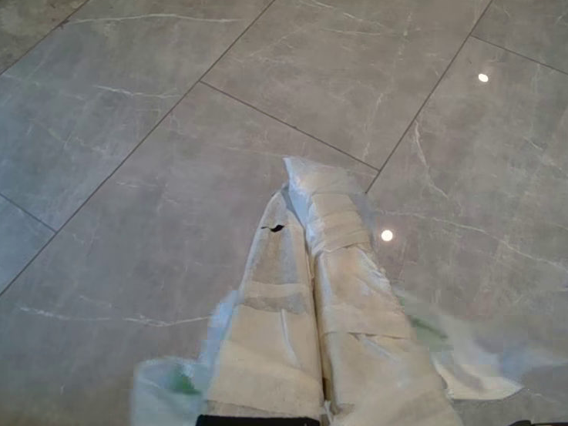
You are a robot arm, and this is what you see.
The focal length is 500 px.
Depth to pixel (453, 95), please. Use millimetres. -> 993
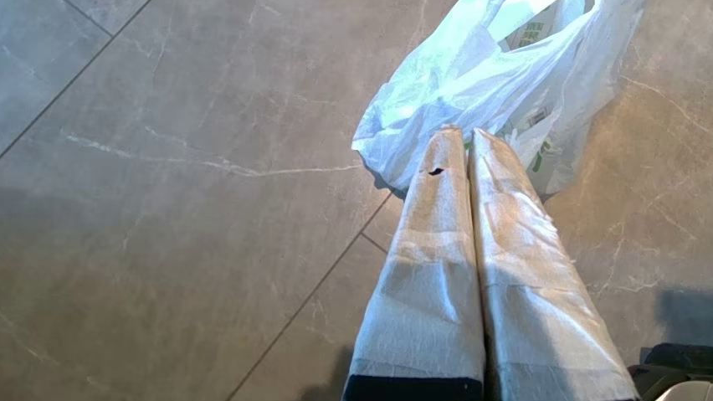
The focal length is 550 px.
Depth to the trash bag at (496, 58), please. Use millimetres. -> 426
